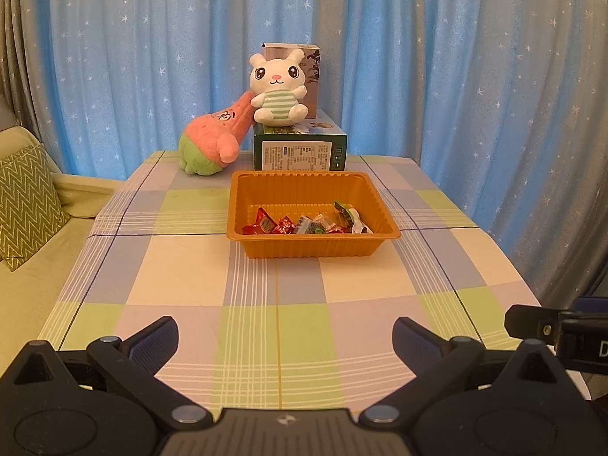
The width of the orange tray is 10.9 inches.
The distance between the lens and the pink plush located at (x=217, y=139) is 28.6 inches.
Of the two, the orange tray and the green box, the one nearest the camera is the orange tray.
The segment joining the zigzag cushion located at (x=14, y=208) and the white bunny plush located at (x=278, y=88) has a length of 40.9 inches.
